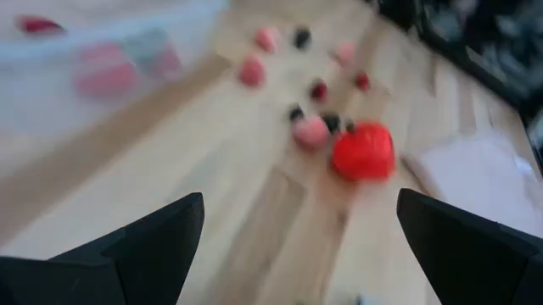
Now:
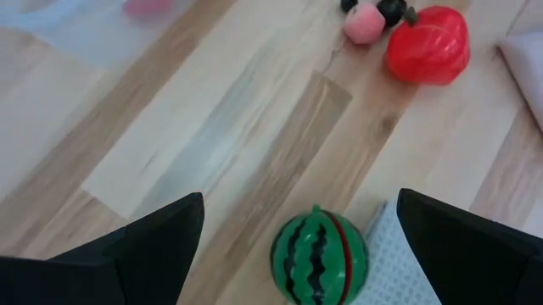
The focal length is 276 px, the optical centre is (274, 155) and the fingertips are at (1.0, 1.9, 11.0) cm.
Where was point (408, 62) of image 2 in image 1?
[355, 161]
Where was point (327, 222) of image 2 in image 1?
out of view
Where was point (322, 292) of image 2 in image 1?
out of view
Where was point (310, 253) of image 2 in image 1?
out of view
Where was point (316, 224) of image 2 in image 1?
out of view
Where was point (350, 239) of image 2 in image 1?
out of view
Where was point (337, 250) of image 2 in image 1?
out of view
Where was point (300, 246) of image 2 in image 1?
out of view
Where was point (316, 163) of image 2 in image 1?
[282, 258]
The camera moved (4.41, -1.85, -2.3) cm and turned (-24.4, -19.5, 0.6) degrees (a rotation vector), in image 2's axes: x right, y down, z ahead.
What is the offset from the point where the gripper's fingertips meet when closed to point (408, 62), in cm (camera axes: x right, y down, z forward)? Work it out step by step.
Match in image 1: (355, 161)
Lens distortion: small
Without the rotation = (355, 161) rotated by (24.4, 19.5, -0.6) degrees = (490, 22)
Disparity in x = 490 - 408 = 82 px
Pixels from centre = 490 - 274 = 216 px
Depth = (focal length · move right - pixels from centre · move ahead) / disparity = (276 · 4.41 - 216 · (-2.3)) / 82 = (1217.16 - (-496.8)) / 82 = 1713.96 / 82 = 20.9 cm
Right of the camera ≈ 10.3 cm
Down from the camera ≈ -7.2 cm
Offset = (right, down, depth) - fingertips = (10.3, -7.2, 20.9) - (1.0, 1.9, 11.0) = (9.3, -9.1, 9.9) cm
Between the fingers? no
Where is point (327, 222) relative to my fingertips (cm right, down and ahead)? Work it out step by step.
Match in image 1: out of view, so can't triangulate
Estimated depth ≈ 17.6 cm
Right of the camera = (x - centre x) · depth / focal length = (327 - 274) · 17.6 / 276 = 3.4 cm
Down from the camera = (y - centre y) · depth / focal length = (222 - 155) · 17.6 / 276 = 4.3 cm
Offset = (right, down, depth) - fingertips = (3.4, 4.3, 17.6) - (1.0, 1.9, 11.0) = (2.4, 2.4, 6.6) cm
Between the fingers? no
